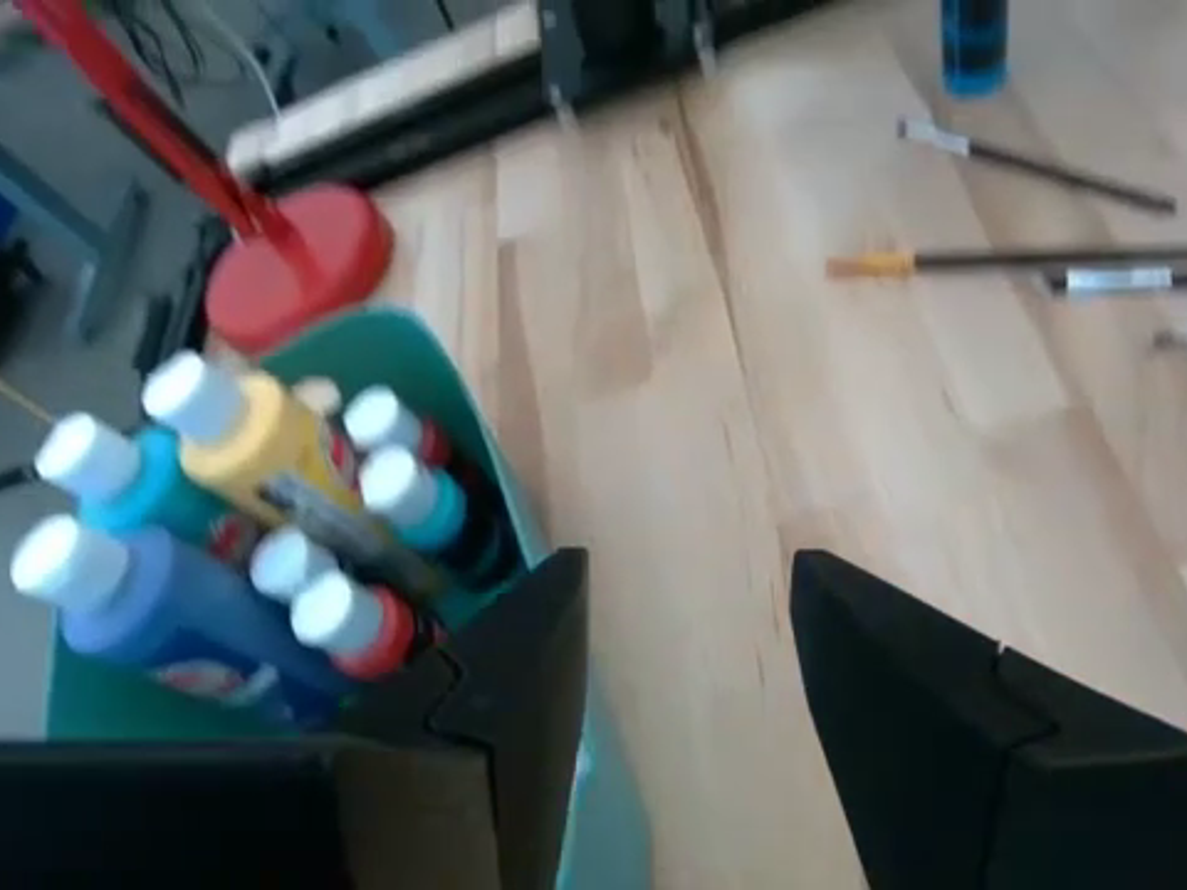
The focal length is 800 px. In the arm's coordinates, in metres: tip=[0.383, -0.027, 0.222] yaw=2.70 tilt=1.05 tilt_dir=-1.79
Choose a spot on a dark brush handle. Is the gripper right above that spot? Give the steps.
Dark brush handle: at (359, 537)
Where the gripper would land: (884, 882)
Gap right in the image ≈ -0.186 m
Gap up in the image ≈ 0.130 m
Image right, in the arm's axes = (cos(yaw), sin(yaw)) = (cos(2.70), sin(2.70)) = (-0.904, 0.427)
Image up, in the arm's axes = (-sin(yaw), cos(yaw)) = (-0.427, -0.904)
Move = gap right × image right + gap up × image up = -0.186 × (-0.904, 0.427) + 0.130 × (-0.427, -0.904) = (0.113, -0.197) m
Goal = tip + move = (0.383, -0.027) + (0.113, -0.197) = (0.496, -0.224) m
Length of the move = √(0.113² + (-0.197)²) = 0.227 m
Lined up (within 0.02 m)? 0.227 ≥ 0.02, so no
